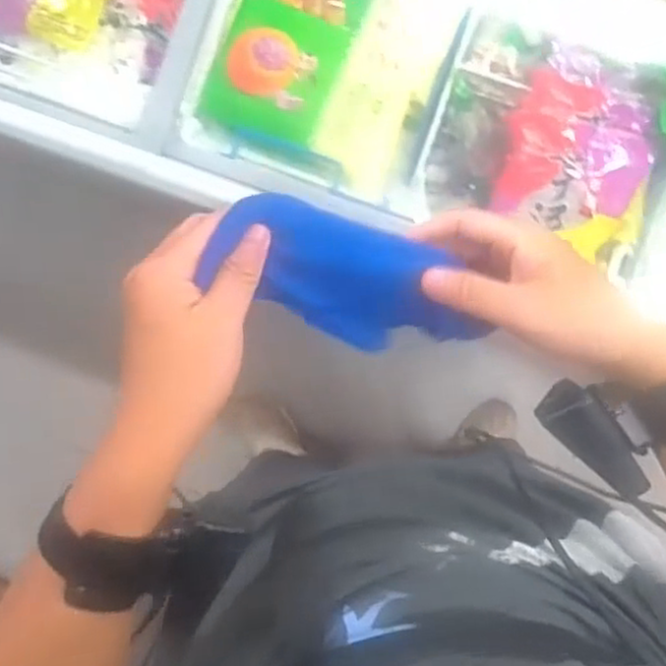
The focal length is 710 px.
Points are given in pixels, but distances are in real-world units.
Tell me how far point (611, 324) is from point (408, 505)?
0.17m

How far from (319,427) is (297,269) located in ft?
3.91

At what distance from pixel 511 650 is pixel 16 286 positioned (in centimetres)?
172.5

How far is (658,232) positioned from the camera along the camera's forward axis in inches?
34.01

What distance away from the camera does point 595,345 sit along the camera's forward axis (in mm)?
381

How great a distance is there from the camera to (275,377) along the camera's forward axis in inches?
60.09

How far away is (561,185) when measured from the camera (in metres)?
0.84

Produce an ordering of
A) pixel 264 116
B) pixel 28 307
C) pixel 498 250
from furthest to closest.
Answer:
pixel 28 307 → pixel 264 116 → pixel 498 250

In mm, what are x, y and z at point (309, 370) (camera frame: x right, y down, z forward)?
(-51, 79, 1549)

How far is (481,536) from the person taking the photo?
1.405 ft

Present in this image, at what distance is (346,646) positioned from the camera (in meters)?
0.35

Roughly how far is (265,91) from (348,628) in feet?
2.04

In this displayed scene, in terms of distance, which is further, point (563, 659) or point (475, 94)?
point (475, 94)

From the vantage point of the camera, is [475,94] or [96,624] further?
[475,94]

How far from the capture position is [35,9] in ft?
2.84

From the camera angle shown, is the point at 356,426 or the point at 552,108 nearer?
the point at 552,108

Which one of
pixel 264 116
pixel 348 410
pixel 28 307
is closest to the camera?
pixel 264 116

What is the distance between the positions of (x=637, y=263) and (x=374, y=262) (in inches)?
23.37

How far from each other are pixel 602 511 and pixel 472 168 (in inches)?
23.03

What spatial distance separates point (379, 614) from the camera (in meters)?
0.36

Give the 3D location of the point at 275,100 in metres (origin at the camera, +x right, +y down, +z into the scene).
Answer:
(-0.067, -0.271, 0.810)

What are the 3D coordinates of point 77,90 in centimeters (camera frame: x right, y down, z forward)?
(-32.1, -30.6, 87.4)

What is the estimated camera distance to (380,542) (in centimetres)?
42.5
